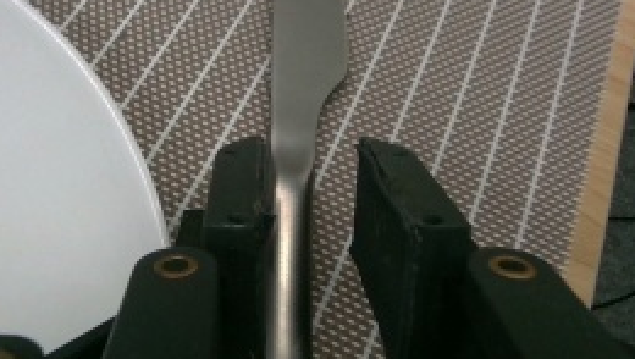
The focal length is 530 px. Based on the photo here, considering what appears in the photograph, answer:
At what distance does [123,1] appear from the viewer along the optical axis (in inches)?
5.35

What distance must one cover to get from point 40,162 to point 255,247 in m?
0.06

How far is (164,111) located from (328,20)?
0.170 ft

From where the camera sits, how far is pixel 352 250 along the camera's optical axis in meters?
0.11

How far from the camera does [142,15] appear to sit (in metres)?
0.14

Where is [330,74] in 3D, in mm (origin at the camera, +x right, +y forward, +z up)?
(3, 139, 28)

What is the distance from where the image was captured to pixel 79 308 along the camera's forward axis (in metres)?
0.10

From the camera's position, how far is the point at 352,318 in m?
0.12

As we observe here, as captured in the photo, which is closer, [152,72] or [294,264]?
[294,264]

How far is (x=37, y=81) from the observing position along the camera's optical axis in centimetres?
10.7

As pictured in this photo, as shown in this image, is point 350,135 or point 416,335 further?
point 350,135

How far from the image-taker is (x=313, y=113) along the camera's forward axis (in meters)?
0.13

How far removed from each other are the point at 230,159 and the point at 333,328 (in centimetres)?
4.9

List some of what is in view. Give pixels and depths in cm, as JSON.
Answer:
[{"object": "striped placemat", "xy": [494, 13], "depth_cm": 16.2}, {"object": "knife", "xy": [301, 64], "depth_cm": 13.8}]

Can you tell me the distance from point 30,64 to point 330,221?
7.4 centimetres

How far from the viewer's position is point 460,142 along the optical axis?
0.14 metres

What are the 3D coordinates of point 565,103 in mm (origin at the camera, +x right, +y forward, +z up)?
(69, 156, 22)

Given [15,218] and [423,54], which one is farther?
[423,54]
